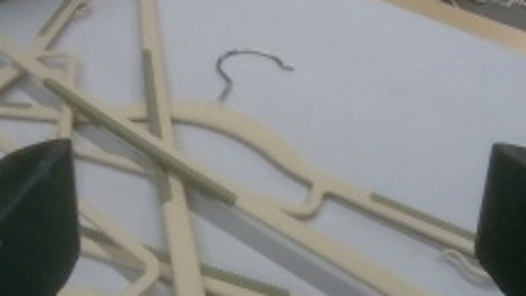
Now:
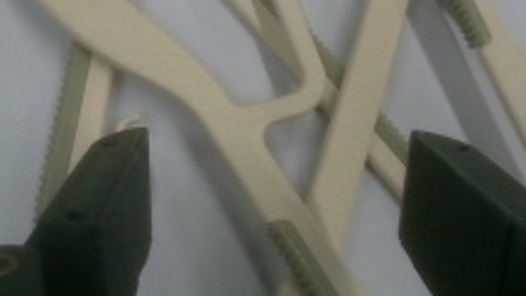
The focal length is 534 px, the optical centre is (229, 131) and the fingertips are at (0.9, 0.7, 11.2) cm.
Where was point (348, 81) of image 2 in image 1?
[172, 257]
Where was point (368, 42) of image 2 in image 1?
[174, 233]
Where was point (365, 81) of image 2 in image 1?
[182, 252]
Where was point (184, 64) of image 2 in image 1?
[72, 292]
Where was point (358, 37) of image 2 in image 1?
[167, 233]
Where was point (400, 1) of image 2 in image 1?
[181, 205]
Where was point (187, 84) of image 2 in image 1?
out of view
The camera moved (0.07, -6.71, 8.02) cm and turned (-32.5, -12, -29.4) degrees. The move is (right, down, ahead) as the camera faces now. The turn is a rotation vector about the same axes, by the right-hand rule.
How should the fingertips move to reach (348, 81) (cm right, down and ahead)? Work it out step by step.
In image 1: (172, 257)
Lens distortion: small
With the camera's turn undone = (172, 257) rotated by (32.5, 12, 29.4) degrees = (306, -59)
Parallax in y = -59 - 81 = -140 px
Pixels from centre = -59 - 131 = -190 px
Depth = (focal length * move down - pixels from centre * move ahead) / parallax = (534 * (-6.71) - (-190) * 8.02) / (-140) = (-3583.14 - (-1523.8)) / (-140) = -2059.34 / (-140) = 14.7 cm
Right of the camera = (x - centre x) * depth / focal length = (348 - 229) * 14.7 / 534 = 3.3 cm
Down from the camera = (y - centre y) * depth / focal length = (81 - 131) * 14.7 / 534 = -1.4 cm
Offset = (right, down, depth) - fingertips = (3.3, -1.4, 14.7) - (0.9, 0.7, 11.2) = (2.4, -2.1, 3.5) cm
If I closed now, would that point be between the fingertips? no
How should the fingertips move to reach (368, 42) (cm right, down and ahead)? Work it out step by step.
In image 1: (174, 233)
Lens distortion: small
With the camera's turn undone = (174, 233) rotated by (32.5, 12, 29.4) degrees = (321, -82)
Parallax in y = -82 - 42 = -124 px
Pixels from centre = -82 - 131 = -213 px
Depth = (focal length * move down - pixels from centre * move ahead) / parallax = (534 * (-6.71) - (-213) * 8.02) / (-124) = (-3583.14 - (-1708.26)) / (-124) = -1874.88 / (-124) = 15.1 cm
Right of the camera = (x - centre x) * depth / focal length = (368 - 229) * 15.1 / 534 = 3.9 cm
Down from the camera = (y - centre y) * depth / focal length = (42 - 131) * 15.1 / 534 = -2.5 cm
Offset = (right, down, depth) - fingertips = (3.9, -2.5, 15.1) - (0.9, 0.7, 11.2) = (3.0, -3.2, 3.9) cm
If I closed now, would that point be between the fingertips? no
